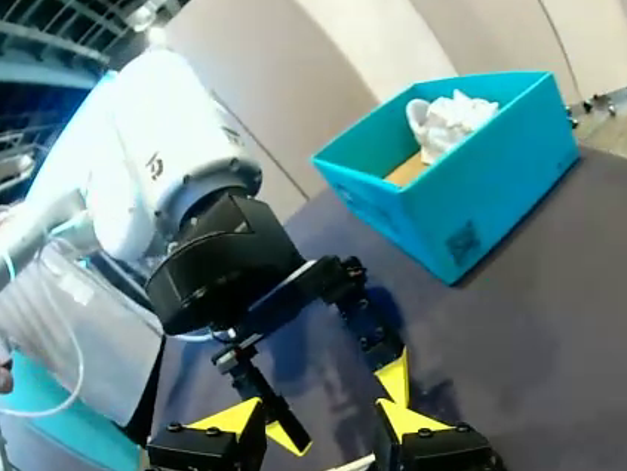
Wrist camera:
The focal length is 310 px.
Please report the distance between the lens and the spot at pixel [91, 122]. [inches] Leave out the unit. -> 50.4
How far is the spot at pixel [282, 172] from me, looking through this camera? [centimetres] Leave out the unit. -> 187.7
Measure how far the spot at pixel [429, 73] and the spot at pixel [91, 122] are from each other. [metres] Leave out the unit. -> 1.905
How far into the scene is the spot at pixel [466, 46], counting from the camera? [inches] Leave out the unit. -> 62.3
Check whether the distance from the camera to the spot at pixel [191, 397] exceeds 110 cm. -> no
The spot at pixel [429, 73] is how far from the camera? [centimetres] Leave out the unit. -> 162.0
